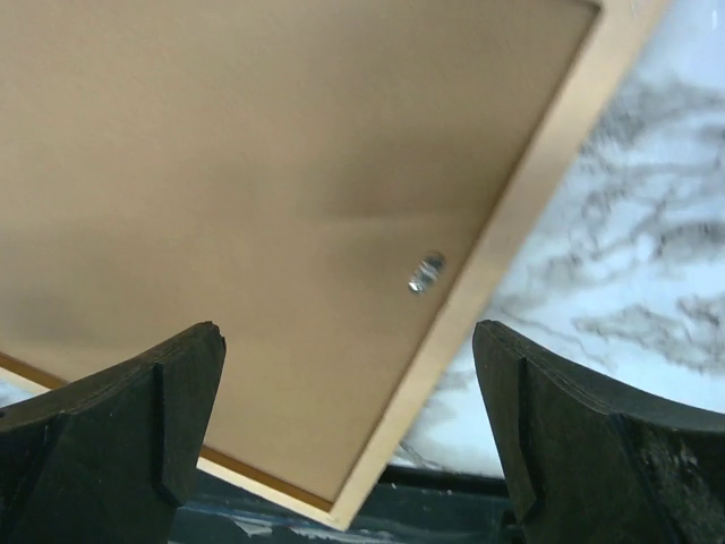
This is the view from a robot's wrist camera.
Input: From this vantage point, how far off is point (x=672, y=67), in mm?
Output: 146
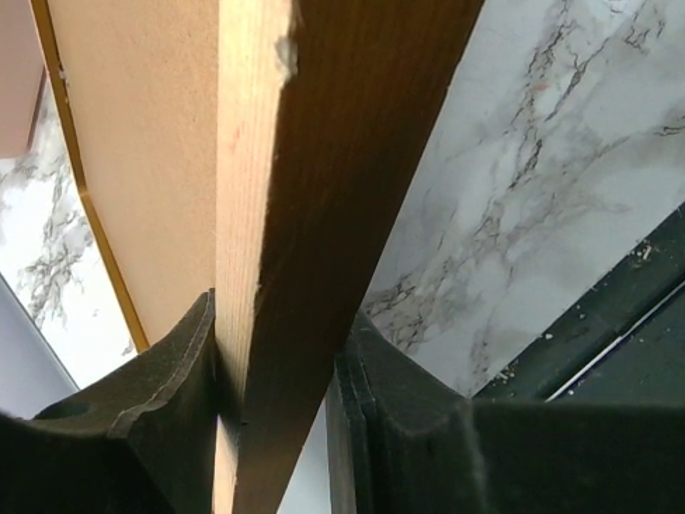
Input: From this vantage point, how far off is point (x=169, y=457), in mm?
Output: 70
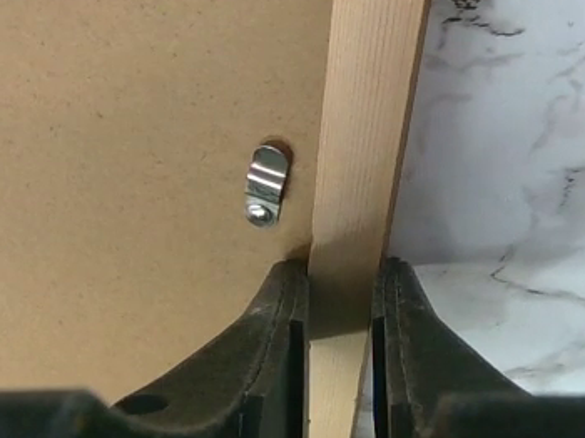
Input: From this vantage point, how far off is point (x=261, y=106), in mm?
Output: 136
